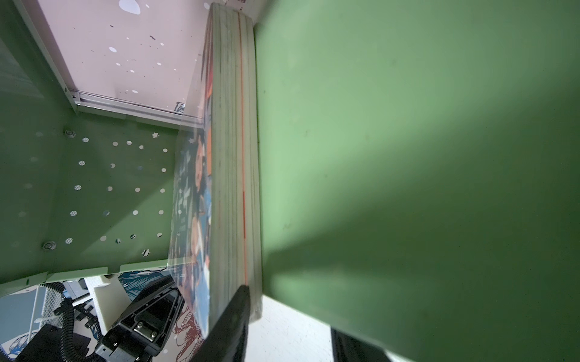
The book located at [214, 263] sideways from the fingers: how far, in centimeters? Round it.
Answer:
3 centimeters left.
